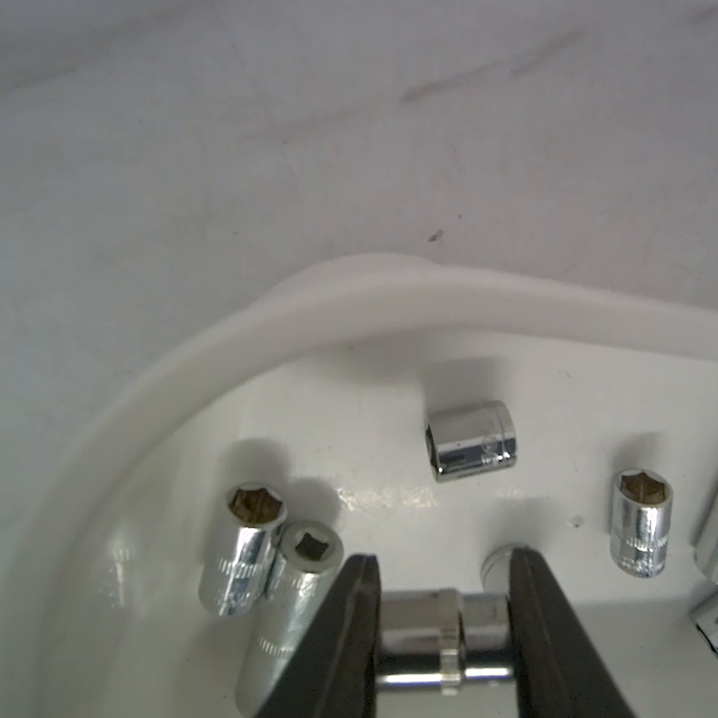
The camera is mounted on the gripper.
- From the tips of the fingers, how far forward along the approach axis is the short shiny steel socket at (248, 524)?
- about 1.5 centimetres
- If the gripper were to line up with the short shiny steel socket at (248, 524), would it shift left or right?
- left
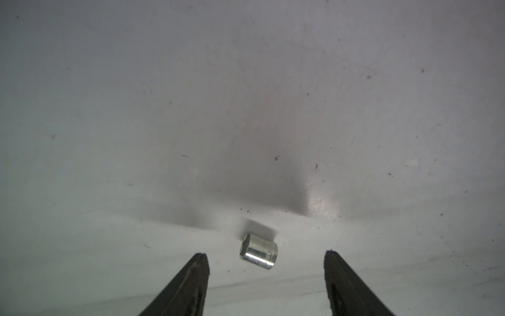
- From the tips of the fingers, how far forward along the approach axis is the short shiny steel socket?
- about 1.1 centimetres
